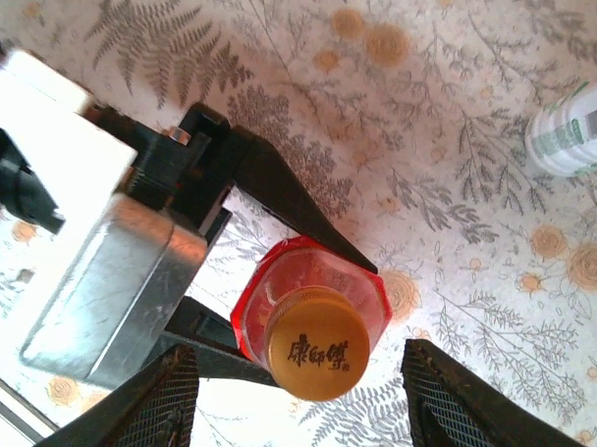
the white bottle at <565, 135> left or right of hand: Right.
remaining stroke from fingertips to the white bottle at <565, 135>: 20.8 centimeters.
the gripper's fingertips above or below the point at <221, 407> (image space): Above.
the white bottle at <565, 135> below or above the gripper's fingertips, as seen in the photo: Above.
